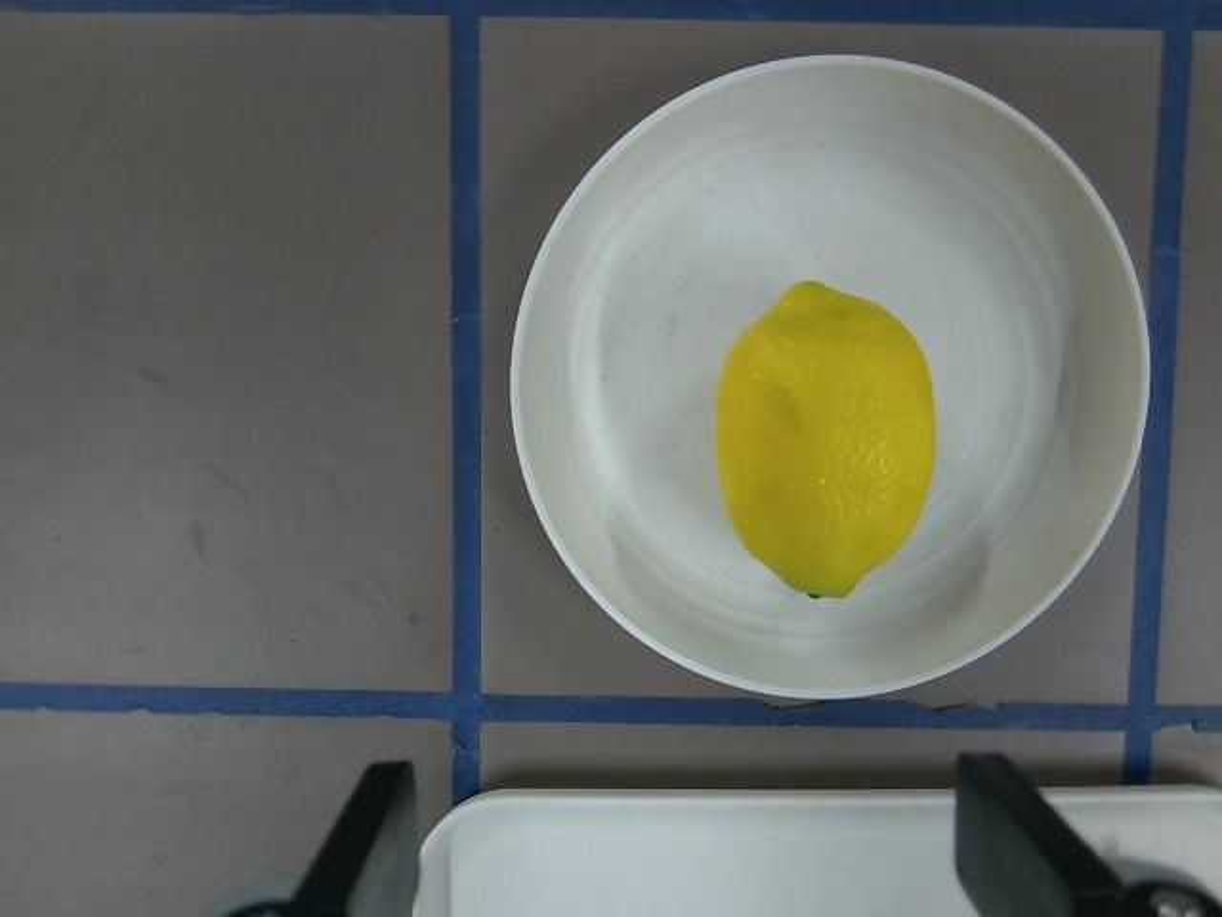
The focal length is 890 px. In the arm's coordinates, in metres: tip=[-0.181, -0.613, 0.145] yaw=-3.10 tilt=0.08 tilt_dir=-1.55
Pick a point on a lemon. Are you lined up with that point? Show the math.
Lemon: pixel (825, 396)
Where the gripper would land: (653, 629)
Gap right in the picture ~ 0.045 m
Gap up in the picture ~ 0.071 m
Picture right, in the arm's axes = (cos(yaw), sin(yaw)) = (cos(-3.10), sin(-3.10)) = (-0.999, -0.042)
Picture up, in the arm's axes = (-sin(yaw), cos(yaw)) = (0.042, -0.999)
Move = gap right * picture right + gap up * picture up = 0.045 * (-0.999, -0.042) + 0.071 * (0.042, -0.999) = (-0.042, -0.073) m
Target = tip + move = (-0.181, -0.613) + (-0.042, -0.073) = (-0.223, -0.686) m
Distance to move = sqrt((-0.042)**2 + (-0.073)**2) = 0.084 m
Lined up (within 0.02 m)? 0.084 >= 0.02, so no
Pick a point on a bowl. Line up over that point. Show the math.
Bowl: pixel (881, 180)
Where the gripper would land: (653, 629)
Gap right in the picture ~ 0.077 m
Gap up in the picture ~ 0.144 m
Picture right, in the arm's axes = (cos(yaw), sin(yaw)) = (cos(-3.10), sin(-3.10)) = (-0.999, -0.042)
Picture up, in the arm's axes = (-sin(yaw), cos(yaw)) = (0.042, -0.999)
Move = gap right * picture right + gap up * picture up = 0.077 * (-0.999, -0.042) + 0.144 * (0.042, -0.999) = (-0.071, -0.147) m
Target = tip + move = (-0.181, -0.613) + (-0.071, -0.147) = (-0.252, -0.760) m
Distance to move = sqrt((-0.071)**2 + (-0.147)**2) = 0.163 m
Lined up to begin with (within 0.02 m)? 0.163 >= 0.02, so no
